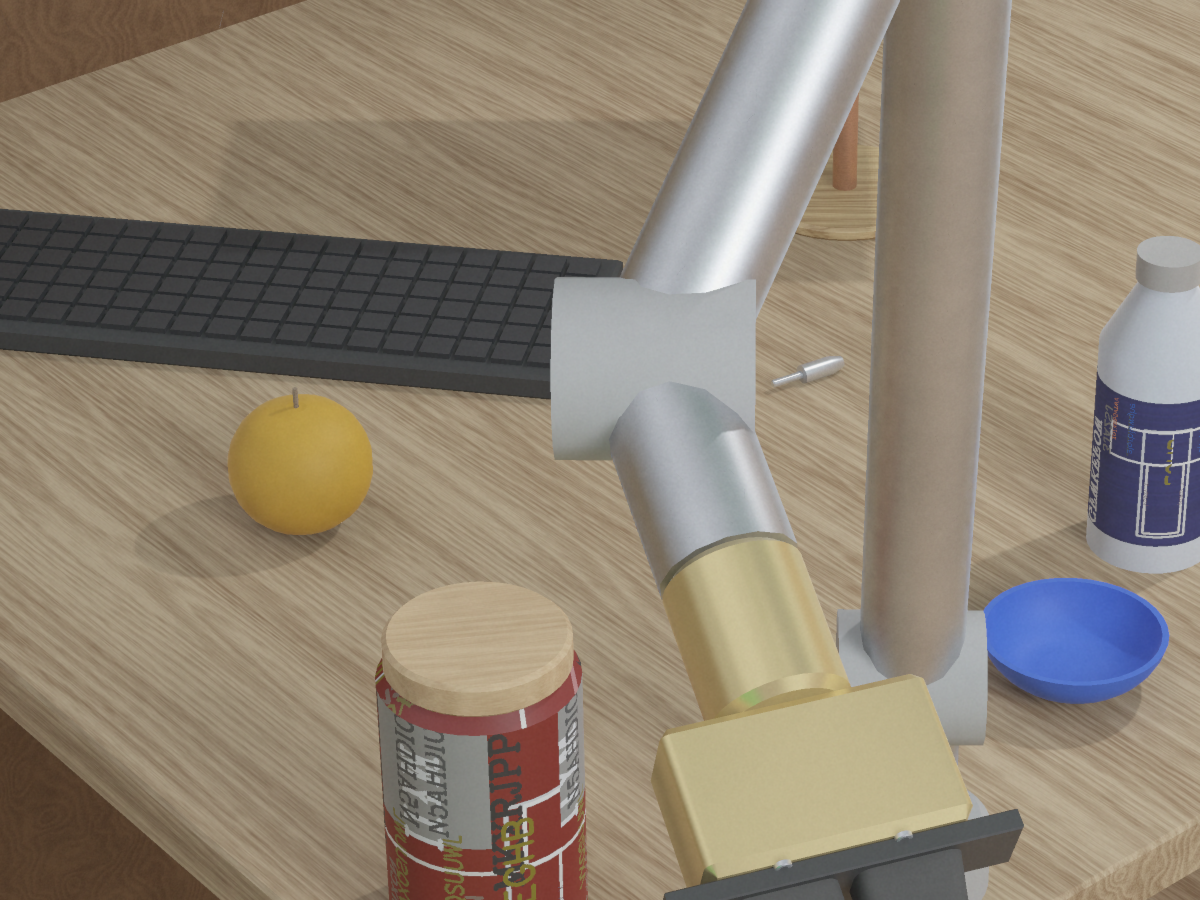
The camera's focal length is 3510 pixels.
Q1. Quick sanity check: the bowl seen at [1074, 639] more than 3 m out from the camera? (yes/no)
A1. no

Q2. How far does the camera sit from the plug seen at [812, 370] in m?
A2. approximately 1.79 m

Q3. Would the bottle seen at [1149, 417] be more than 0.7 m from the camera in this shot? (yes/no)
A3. yes

